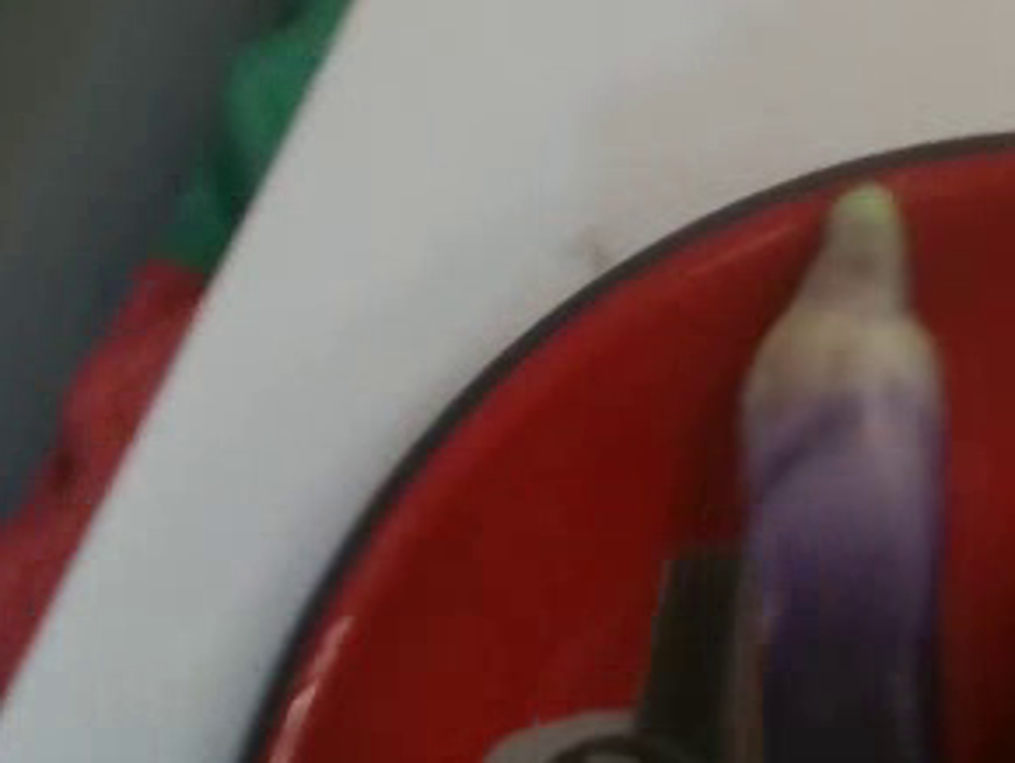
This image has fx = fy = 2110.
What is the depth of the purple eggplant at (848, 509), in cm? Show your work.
Real span ≈ 2.7 cm
Endpoints: (751, 507), (940, 512)
Span in the image = √((940 - 751)² + (512 - 507)²) = 189 px
Distance = focal length · real span / span in the image = 2110 · 2.7 / 189 = 30.1 cm
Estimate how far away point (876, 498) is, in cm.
29.6
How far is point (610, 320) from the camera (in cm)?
31.3
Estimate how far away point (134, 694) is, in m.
0.329
